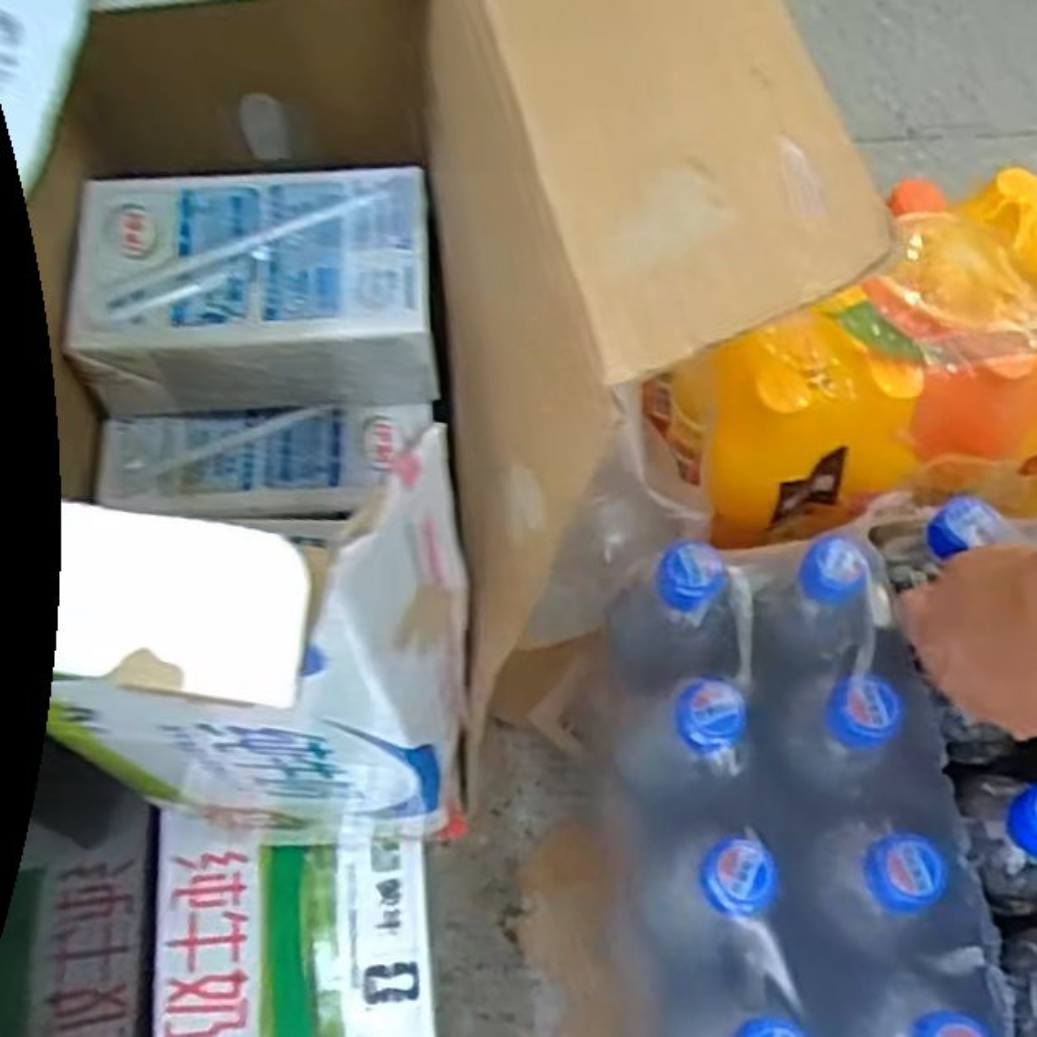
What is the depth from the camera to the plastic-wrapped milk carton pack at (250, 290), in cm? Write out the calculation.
Edges: (67, 300), (429, 283)
Real size across the view: about 11.6 cm
Size in the image = sqrt((429 - 67)^2 + (300 - 283)^2) = 362 px
Focal length: about 1110 px
Distance = focal length * real size / size in the image = 1110 * 11.6 / 362 = 35.6 cm
